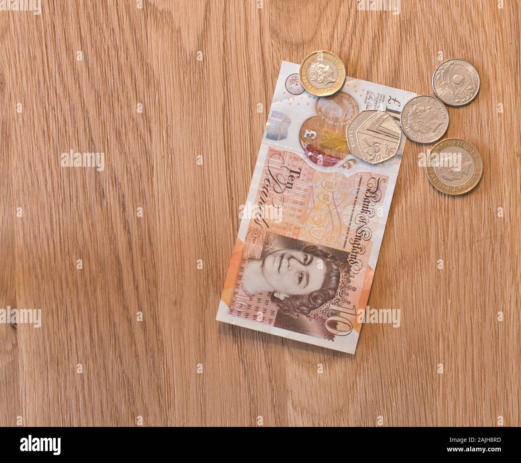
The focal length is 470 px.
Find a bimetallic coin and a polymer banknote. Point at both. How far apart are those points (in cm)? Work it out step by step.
Bimetallic coin: pixel (454, 166), depth ≈ 23.3 cm
Polymer banknote: pixel (312, 218), depth ≈ 23.6 cm
Difference across the image ≈ 7.4 cm
Depth difference = 23.6 − 23.3 = 0.3 cm
Total distance = √(difference across the image² + depth difference²) = √(7.4² + 0.3²) = 7.4 cm
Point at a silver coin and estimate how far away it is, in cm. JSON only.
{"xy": [373, 136], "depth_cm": 23.3}
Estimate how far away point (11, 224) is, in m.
0.238
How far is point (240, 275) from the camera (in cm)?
23.6
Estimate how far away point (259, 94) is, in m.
0.236
